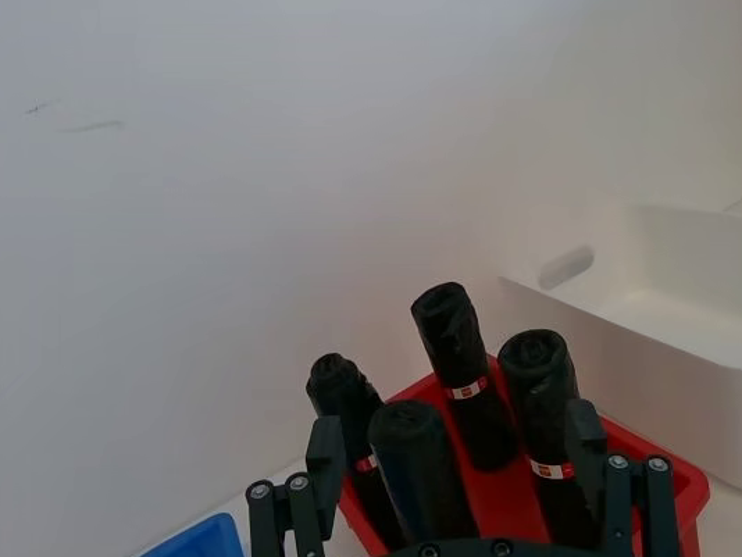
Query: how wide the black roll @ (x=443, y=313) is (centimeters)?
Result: 3.6 cm, roughly.
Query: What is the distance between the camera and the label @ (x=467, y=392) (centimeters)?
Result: The label @ (x=467, y=392) sits about 41.4 cm away.
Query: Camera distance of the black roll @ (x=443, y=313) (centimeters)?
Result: The camera is 39.1 cm from the black roll @ (x=443, y=313).
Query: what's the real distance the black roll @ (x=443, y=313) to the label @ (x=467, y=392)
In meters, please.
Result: 0.069 m
